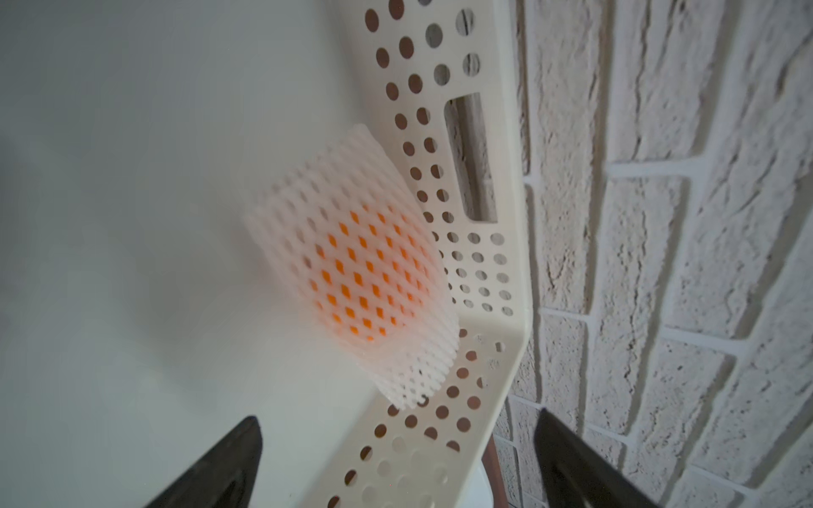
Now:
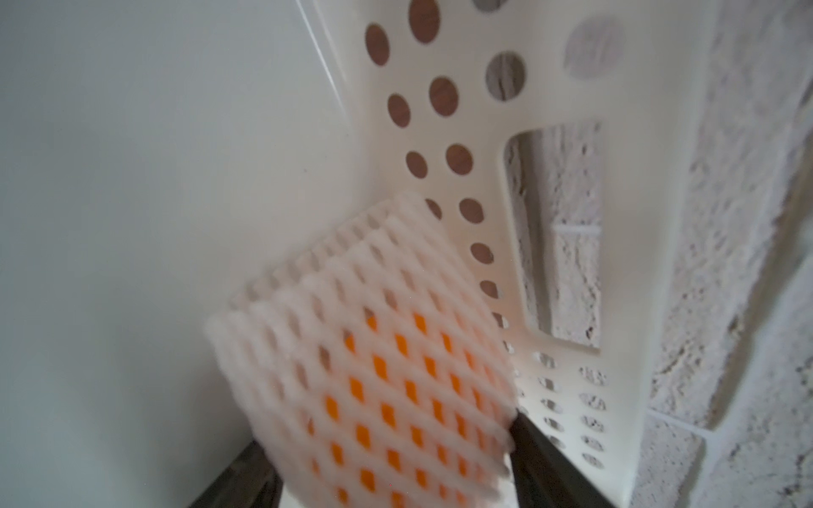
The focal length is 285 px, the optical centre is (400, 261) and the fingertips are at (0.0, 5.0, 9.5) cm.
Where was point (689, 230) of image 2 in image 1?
[555, 174]
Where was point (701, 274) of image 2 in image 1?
[565, 201]
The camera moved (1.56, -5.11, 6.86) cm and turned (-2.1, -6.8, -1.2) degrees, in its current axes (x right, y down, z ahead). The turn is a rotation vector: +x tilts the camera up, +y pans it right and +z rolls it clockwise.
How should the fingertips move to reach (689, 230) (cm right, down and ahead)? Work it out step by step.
In image 1: (555, 174)
Lens distortion: small
With the camera's turn undone = (555, 174) rotated by (2.1, 6.8, 1.2) degrees = (607, 159)
Shift in x = 607 − 689 = -82 px
Pixels from centre = 607 − 400 = 207 px
Depth = (focal length × move right − pixels from centre × move ahead) ÷ shift = (285 × 1.56 − 207 × 6.86) ÷ (-82) = (444.6 − 1420.02) ÷ (-82) = -975.42 ÷ (-82) = 11.9 cm
Right of the camera = (x − centre x) × depth ÷ focal length = (689 − 400) × 11.9 ÷ 285 = 12.1 cm
Down from the camera = (y − centre y) × depth ÷ focal length = (230 − 261) × 11.9 ÷ 285 = -1.3 cm
From the fingertips = (right, down, depth) − fingertips = (12.1, -1.3, 11.9) − (0.0, 5.0, 9.5) = (12.1, -6.3, 2.4) cm
Between the fingers? no
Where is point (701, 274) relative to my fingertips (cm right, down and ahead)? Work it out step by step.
In image 1: (565, 201)
Lens distortion: small, but non-square pixels can throw off triangulation
Depth ≈ 12.4 cm
Right of the camera = (x − centre x) × depth ÷ focal length = (701 − 400) × 12.4 ÷ 285 = 13.1 cm
Down from the camera = (y − centre y) × depth ÷ focal length = (274 − 261) × 12.4 ÷ 285 = 0.6 cm
From the fingertips = (right, down, depth) − fingertips = (13.1, 0.6, 12.4) − (0.0, 5.0, 9.5) = (13.1, -4.4, 2.9) cm
Between the fingers? no
